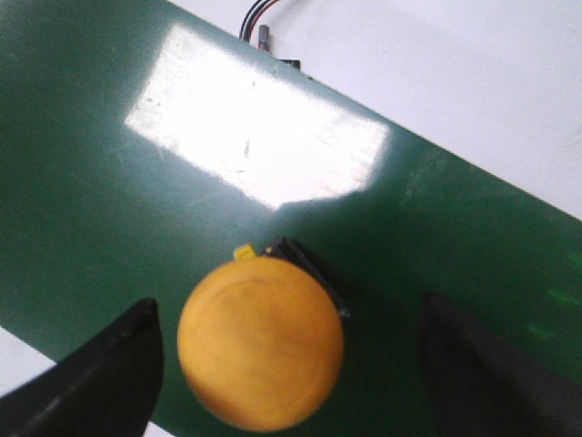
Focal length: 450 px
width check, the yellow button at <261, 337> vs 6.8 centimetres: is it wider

No

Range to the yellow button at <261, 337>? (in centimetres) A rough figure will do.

10 centimetres

